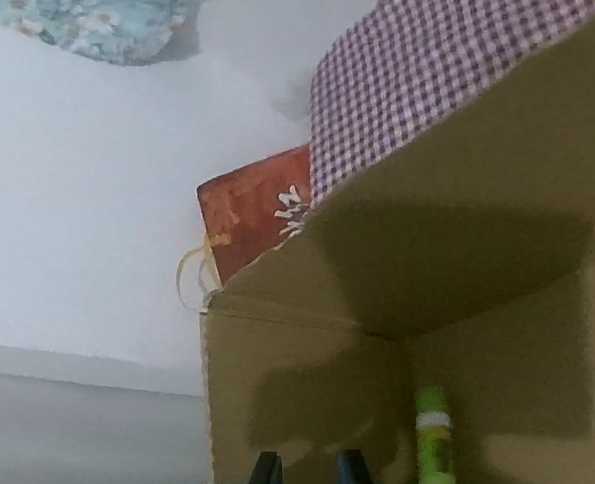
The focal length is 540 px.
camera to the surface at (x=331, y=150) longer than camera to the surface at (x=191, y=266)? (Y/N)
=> N
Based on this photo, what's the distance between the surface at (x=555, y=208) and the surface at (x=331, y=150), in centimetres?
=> 22.0 centimeters
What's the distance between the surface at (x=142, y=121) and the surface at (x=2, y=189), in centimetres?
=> 26.6 centimeters
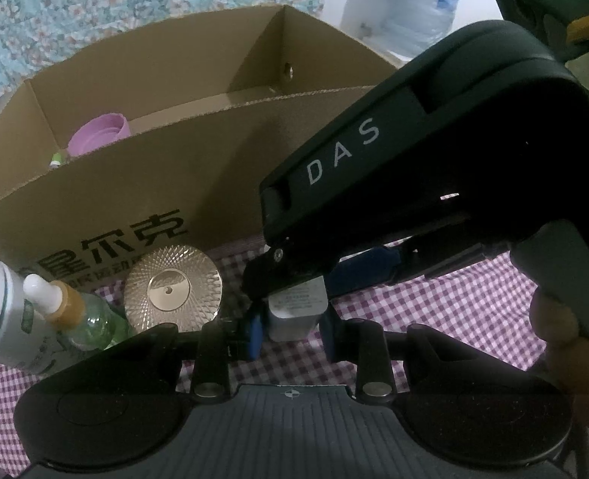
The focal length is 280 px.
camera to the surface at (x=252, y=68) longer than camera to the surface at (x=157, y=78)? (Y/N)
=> Y
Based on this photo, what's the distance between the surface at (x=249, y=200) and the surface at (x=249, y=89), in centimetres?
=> 21.3 centimeters
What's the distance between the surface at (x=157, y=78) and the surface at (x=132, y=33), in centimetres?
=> 6.4 centimeters
